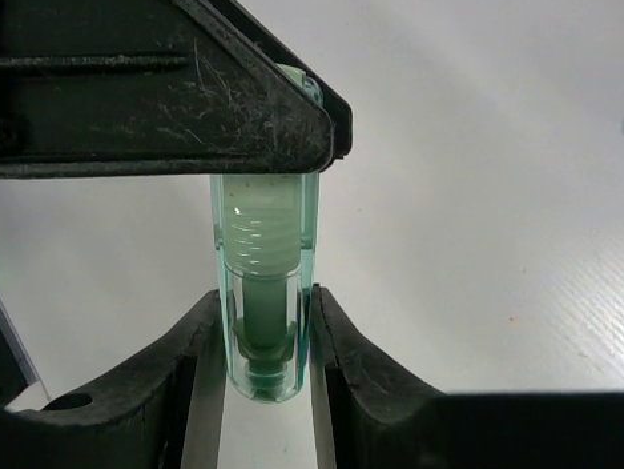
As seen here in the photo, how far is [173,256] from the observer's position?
34.9cm

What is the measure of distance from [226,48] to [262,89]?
1.1 centimetres

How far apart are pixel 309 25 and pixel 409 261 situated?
180 mm

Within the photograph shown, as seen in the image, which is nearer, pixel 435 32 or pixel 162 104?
pixel 162 104

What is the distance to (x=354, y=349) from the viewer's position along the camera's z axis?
0.098 metres

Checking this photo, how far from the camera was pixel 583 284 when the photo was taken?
280mm

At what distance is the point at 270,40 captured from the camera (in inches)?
4.92

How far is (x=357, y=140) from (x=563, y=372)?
174mm

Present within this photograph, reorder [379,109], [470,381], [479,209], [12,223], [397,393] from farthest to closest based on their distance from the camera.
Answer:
[12,223] > [379,109] > [479,209] > [470,381] > [397,393]

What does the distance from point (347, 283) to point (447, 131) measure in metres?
0.109

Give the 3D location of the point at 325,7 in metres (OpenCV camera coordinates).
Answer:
(0.009, -0.158, 0.364)

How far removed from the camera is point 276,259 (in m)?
0.123

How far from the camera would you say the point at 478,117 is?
0.317 metres

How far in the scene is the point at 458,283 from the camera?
11.69 inches

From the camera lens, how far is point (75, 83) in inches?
4.41

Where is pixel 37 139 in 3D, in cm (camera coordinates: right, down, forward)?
(-6.2, -2.1, 11.5)

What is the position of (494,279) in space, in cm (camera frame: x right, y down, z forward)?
(10.0, 2.4, 29.2)

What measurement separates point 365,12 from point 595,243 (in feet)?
0.671

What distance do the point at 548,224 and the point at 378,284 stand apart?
0.098m

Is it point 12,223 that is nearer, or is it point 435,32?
point 435,32

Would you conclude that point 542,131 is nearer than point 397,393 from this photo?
No

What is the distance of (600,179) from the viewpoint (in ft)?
0.954

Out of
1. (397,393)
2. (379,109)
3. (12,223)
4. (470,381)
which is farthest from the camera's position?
(12,223)
